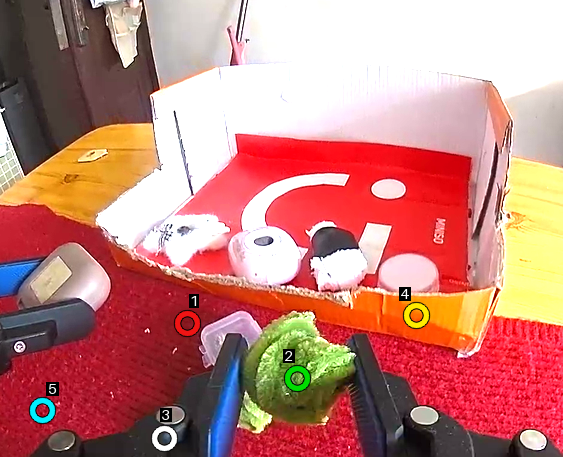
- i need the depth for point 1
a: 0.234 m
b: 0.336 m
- a: 0.234 m
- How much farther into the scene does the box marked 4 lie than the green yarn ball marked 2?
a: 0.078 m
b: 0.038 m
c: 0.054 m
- a: 0.078 m
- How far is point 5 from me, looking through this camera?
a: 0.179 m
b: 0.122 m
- a: 0.179 m
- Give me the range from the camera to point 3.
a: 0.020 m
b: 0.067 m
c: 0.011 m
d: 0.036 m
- b: 0.067 m
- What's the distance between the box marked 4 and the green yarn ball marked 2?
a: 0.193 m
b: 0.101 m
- b: 0.101 m
